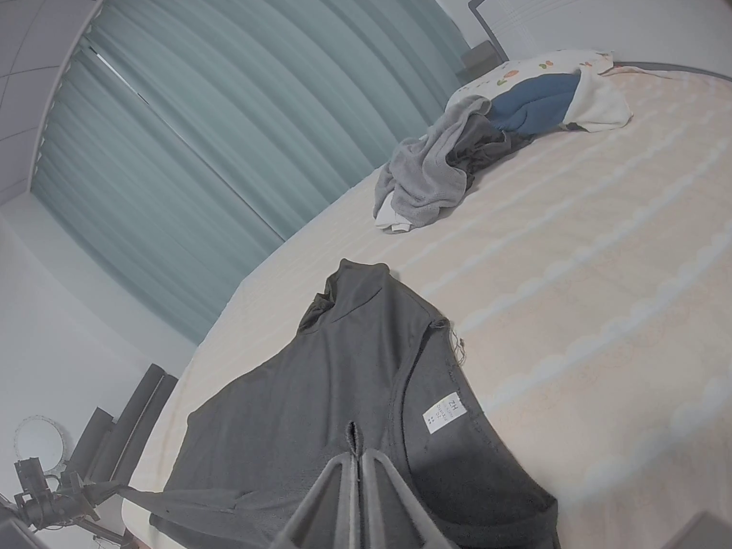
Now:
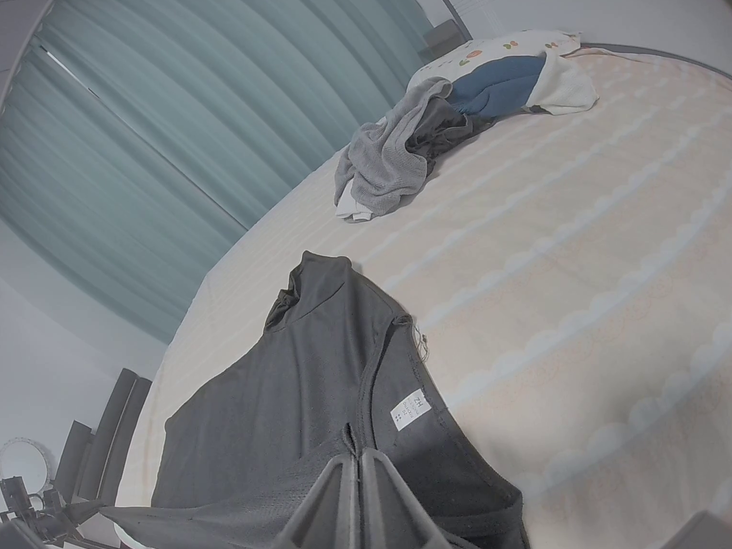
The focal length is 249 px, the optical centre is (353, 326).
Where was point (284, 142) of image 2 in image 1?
[324, 157]
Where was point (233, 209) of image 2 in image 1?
[272, 219]
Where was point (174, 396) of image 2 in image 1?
[200, 392]
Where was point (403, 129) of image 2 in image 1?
[443, 143]
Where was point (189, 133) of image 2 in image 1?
[233, 143]
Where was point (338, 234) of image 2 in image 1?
[376, 244]
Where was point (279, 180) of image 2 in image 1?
[317, 194]
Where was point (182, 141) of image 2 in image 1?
[226, 150]
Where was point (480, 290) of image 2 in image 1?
[520, 297]
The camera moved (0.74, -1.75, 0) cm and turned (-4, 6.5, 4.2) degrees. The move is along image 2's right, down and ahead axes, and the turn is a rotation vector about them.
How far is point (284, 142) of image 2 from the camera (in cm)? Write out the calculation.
Match in image 1: (324, 157)
Lens distortion: too large to triangulate
Estimated depth ≈ 122.9 cm
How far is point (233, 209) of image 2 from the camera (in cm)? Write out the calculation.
Match in image 1: (272, 219)
Lens distortion: too large to triangulate
Estimated depth ≈ 147.4 cm
